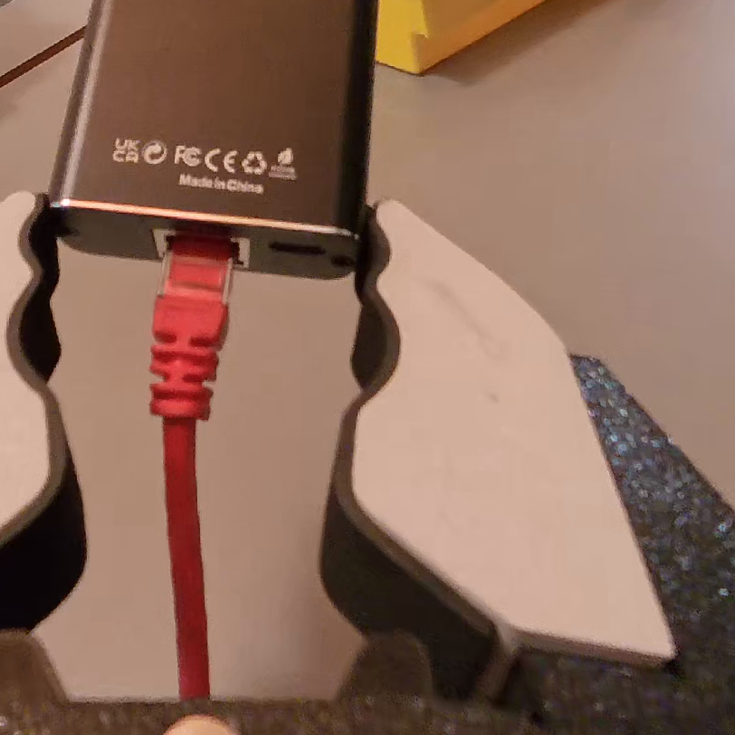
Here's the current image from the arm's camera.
Give me the range from the camera to the switch at [222, 92].
A. 0.115 m B. 0.063 m C. 0.211 m D. 0.386 m
A
Looking at this photo, is the spot at [319, 640] farther from the camera than the spot at [536, 167]?
A. No B. Yes
A
What's the camera's distance to the spot at [589, 381]?
A. 0.047 m B. 0.095 m C. 0.024 m D. 0.190 m
B
I want the one farther from the camera, the spot at [574, 489] or the spot at [476, 3].
A. the spot at [574, 489] B. the spot at [476, 3]
B
What's the distance to the spot at [492, 357] from the camera position?
A. 0.096 m B. 0.152 m
A
What depth would a depth sensor at the camera report for the spot at [359, 544]?
A. 0.121 m B. 0.317 m C. 0.075 m D. 0.196 m
C
Distance, the switch at [222, 92] to the spot at [536, 167]?
A. 0.199 m B. 0.410 m C. 0.097 m
A
